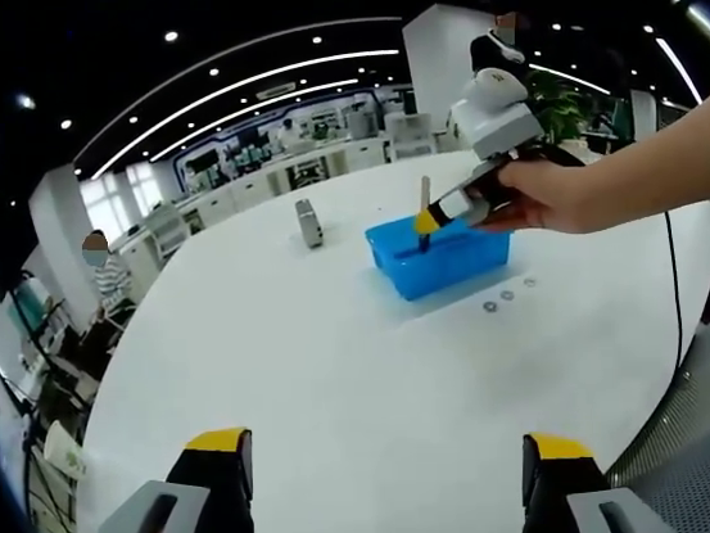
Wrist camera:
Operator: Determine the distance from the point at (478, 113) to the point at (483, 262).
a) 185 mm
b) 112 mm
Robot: a
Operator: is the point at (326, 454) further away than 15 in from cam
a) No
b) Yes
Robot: a
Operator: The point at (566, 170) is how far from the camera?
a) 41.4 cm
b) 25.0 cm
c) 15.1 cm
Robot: c
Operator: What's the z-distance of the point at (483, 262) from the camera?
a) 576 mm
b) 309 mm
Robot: b
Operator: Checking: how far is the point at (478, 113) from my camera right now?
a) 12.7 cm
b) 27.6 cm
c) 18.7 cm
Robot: c
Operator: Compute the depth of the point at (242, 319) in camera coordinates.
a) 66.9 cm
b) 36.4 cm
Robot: b
